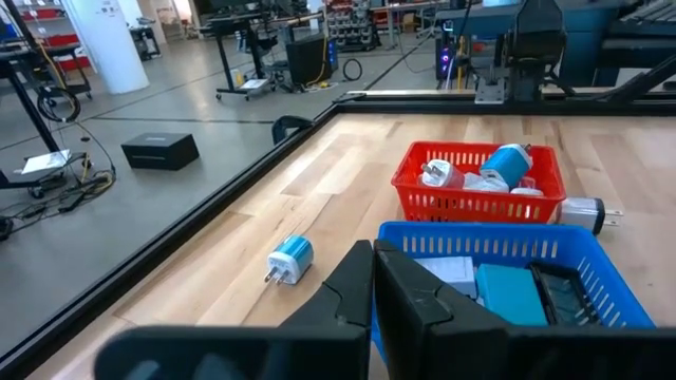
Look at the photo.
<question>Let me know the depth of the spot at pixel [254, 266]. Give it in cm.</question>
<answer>34.3 cm</answer>
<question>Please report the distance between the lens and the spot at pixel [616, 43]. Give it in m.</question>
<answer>0.769 m</answer>
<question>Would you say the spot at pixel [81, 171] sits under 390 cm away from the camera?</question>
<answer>yes</answer>
